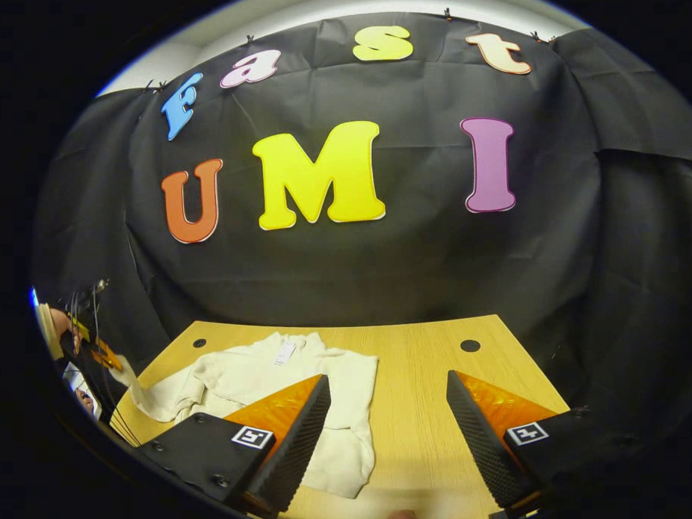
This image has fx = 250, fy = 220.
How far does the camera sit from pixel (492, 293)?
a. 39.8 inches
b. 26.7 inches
b
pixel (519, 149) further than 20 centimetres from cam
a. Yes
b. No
a
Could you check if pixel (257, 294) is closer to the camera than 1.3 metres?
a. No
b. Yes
b
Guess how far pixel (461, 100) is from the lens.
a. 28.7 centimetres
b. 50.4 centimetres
b
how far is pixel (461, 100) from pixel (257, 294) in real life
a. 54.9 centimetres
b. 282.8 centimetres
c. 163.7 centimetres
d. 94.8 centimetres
d
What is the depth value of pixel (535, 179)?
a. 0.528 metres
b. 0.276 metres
a
